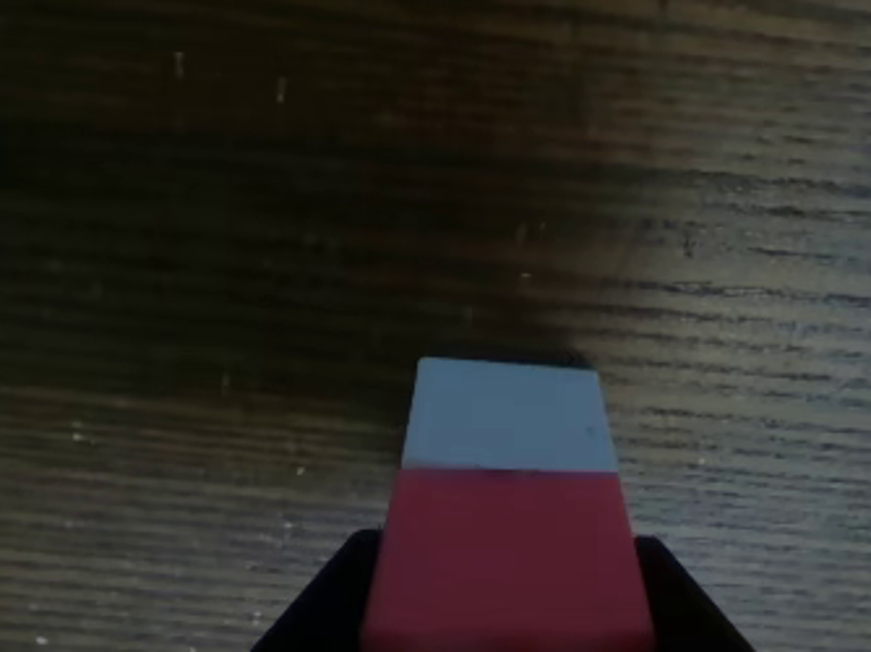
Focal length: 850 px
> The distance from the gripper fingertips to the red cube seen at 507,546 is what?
My estimate: 1.3 cm.
